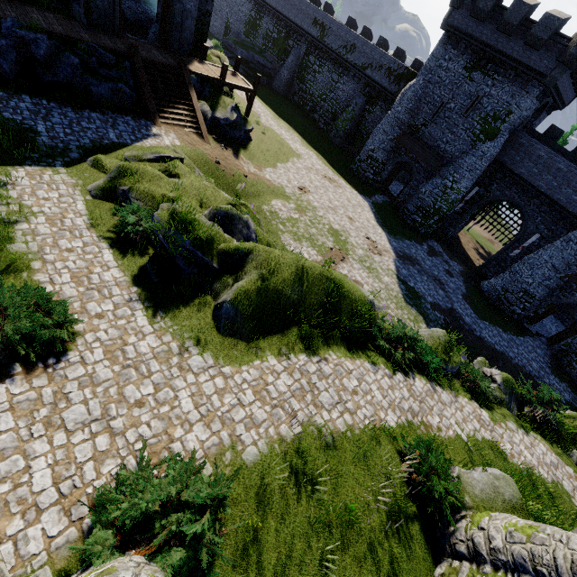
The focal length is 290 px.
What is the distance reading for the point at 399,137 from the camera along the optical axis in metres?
29.6

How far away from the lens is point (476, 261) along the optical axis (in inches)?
1300

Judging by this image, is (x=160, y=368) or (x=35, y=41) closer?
(x=160, y=368)

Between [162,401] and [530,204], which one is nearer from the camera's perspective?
[162,401]

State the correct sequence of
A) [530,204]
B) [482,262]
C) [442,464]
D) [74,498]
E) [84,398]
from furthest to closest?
[482,262] → [530,204] → [442,464] → [84,398] → [74,498]

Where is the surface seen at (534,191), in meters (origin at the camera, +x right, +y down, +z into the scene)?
(22.09, -8.71, 25.94)

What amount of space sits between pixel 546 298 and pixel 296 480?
28.7m

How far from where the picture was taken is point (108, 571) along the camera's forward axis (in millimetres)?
4172

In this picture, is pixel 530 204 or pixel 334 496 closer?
pixel 334 496

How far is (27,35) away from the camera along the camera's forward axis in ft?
42.9

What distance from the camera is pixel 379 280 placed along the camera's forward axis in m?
20.0

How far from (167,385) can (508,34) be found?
33.2 metres

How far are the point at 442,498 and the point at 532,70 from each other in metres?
30.1

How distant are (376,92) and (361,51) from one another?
4.96 metres

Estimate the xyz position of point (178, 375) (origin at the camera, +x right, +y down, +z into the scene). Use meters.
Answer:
(-2.88, 2.27, 7.51)

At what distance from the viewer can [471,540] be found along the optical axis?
6.99 metres

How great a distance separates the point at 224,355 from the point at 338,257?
13115 millimetres

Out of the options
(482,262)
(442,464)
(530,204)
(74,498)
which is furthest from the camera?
(482,262)

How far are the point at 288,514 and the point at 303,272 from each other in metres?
7.02

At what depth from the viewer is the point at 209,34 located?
47500 millimetres

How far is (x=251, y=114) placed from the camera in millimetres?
30797

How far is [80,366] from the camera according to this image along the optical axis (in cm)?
679

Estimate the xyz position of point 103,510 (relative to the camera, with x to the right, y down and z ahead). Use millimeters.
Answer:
(-3221, 3864, 5016)
